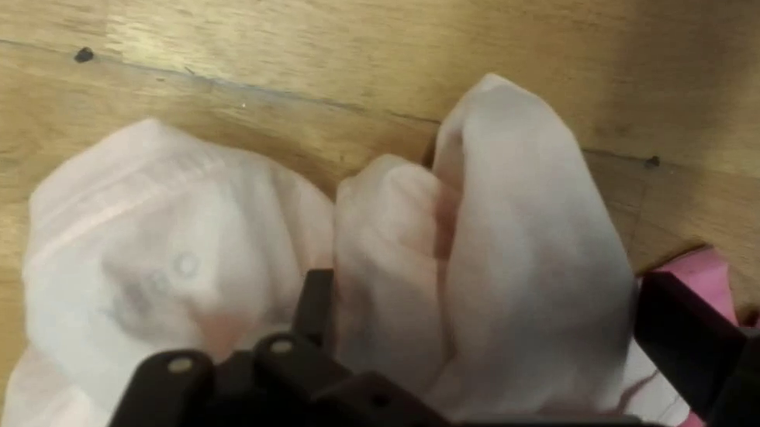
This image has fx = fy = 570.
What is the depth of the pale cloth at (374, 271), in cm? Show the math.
True size ≈ 14.8 cm
Endpoints: (27, 308), (621, 246)
Apparent size = √((621 − 27)² + (308 − 246)²) = 597 px
Distance = focal length × true size / apparent size = 570 × 14.8 / 597 = 14.1 cm
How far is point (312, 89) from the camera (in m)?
0.206
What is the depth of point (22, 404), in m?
0.158
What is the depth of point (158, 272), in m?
0.141
